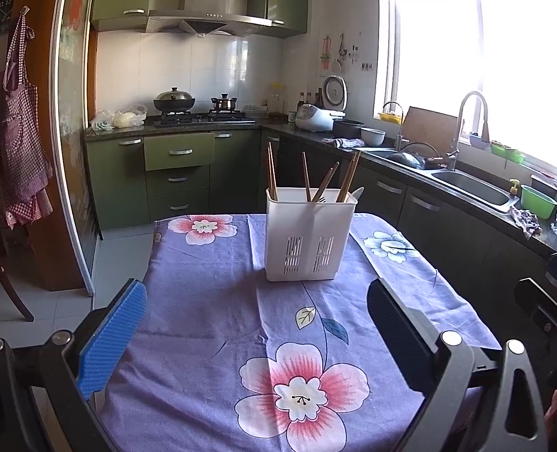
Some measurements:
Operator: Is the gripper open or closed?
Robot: Open
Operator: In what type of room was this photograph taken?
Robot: A kitchen
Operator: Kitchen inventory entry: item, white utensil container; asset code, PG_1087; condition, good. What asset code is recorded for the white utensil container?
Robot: PG_1087
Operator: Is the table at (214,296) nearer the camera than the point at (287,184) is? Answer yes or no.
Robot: Yes.
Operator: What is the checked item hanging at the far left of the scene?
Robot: An apron
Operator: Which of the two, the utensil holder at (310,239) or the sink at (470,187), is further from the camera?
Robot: sink
